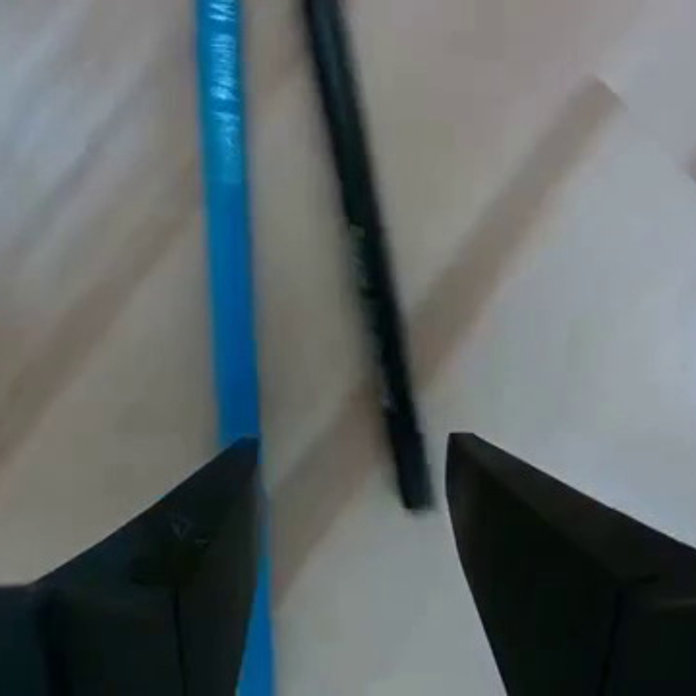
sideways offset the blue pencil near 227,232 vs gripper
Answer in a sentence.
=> Measured sideways from the fingers, the position of the blue pencil near 227,232 is 2.2 centimeters to the left.
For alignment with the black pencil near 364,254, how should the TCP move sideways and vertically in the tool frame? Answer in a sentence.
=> Relative to where the gripper currently aims, the black pencil near 364,254 lies 0.3 centimeters to the right and 3.3 centimeters up.
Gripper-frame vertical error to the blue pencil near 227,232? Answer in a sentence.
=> The vertical component of the blue pencil near 227,232's offset from the gripper axis, in the wrist image, is 3.8 centimeters up.
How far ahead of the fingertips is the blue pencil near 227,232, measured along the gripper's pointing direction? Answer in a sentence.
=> The forward distance from the fingertips along the approach axis to the blue pencil near 227,232 is 1.4 centimeters.
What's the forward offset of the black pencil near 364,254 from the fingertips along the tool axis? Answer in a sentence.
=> The along-axis distance from the fingertips to the black pencil near 364,254 works out to 1.9 centimeters.
